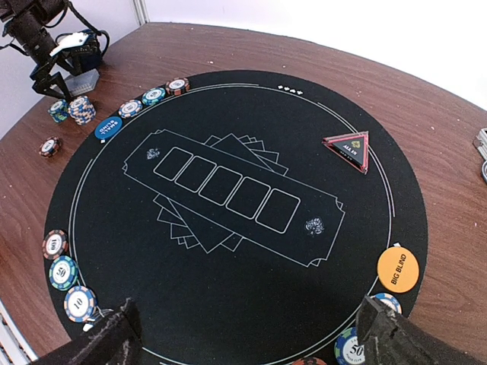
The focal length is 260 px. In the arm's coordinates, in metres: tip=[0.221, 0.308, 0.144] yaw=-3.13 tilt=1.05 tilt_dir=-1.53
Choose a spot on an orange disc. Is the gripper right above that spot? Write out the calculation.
Orange disc: pixel (398, 266)
Going straight down, the gripper lands at: (259, 332)
Offset right in the picture ≈ 0.141 m
Offset up in the picture ≈ 0.047 m
Picture right, in the arm's axes = (cos(yaw), sin(yaw)) = (cos(-3.13), sin(-3.13)) = (-1.000, -0.012)
Picture up, in the arm's axes = (-sin(yaw), cos(yaw)) = (0.012, -1.000)
Move = offset right × picture right + offset up × picture up = 0.141 × (-1.000, -0.012) + 0.047 × (0.012, -1.000) = (-0.140, -0.049) m
Goal = tip + move = (0.221, 0.308) + (-0.140, -0.049) = (0.081, 0.259) m
Length of the move = √((-0.140)² + (-0.049)²) = 0.148 m
Lined up (within 0.02 m)? 0.148 ≥ 0.02, so no
